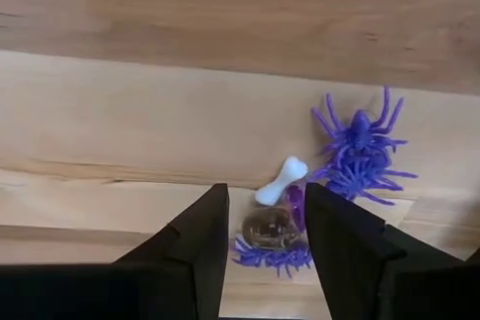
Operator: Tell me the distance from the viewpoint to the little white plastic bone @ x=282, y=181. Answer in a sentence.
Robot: That's 127 mm.
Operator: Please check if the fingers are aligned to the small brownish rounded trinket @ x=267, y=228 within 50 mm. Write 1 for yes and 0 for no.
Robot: 1
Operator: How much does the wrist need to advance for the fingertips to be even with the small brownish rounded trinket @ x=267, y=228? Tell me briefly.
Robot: Approx. 26 mm.
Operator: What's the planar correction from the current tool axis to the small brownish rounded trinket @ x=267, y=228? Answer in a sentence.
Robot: Move the gripper 1 mm right and 32 mm down.
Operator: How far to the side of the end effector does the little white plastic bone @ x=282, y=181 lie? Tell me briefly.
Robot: 6 mm right, roughly.
